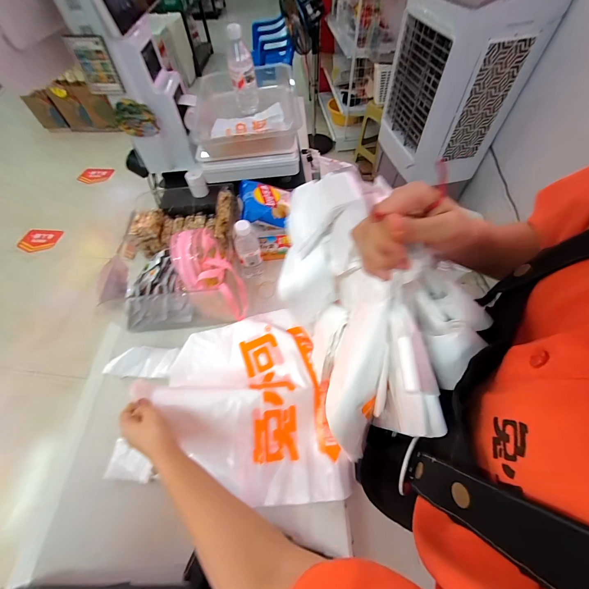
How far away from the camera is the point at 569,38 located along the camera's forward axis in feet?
3.21

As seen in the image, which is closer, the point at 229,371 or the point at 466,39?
the point at 229,371

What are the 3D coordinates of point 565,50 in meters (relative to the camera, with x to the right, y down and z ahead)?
(1.017, -0.917, 1.007)

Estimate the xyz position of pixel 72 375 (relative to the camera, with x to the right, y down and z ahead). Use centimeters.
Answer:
(-110.9, 40.7, 134.0)

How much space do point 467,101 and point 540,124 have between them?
0.44 metres

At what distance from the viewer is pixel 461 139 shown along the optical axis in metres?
1.21

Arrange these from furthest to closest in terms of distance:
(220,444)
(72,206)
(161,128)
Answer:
(72,206)
(161,128)
(220,444)

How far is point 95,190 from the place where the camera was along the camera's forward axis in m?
1.96

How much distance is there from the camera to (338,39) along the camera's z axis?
172.9 centimetres

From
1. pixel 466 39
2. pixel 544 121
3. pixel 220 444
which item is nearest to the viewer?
pixel 220 444

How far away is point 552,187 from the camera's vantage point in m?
0.30

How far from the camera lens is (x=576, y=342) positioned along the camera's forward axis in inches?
6.39

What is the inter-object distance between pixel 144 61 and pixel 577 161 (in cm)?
185.6

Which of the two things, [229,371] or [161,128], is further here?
[161,128]

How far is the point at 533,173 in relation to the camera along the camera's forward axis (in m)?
1.35

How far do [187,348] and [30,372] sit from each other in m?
1.30

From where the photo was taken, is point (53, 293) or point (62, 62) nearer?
point (62, 62)

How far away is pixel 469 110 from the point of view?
3.643ft

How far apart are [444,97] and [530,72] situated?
1.104 ft

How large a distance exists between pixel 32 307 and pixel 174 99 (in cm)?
160.4

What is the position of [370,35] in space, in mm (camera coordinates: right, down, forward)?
(438, -1492, 1541)

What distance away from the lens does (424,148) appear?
1255 mm
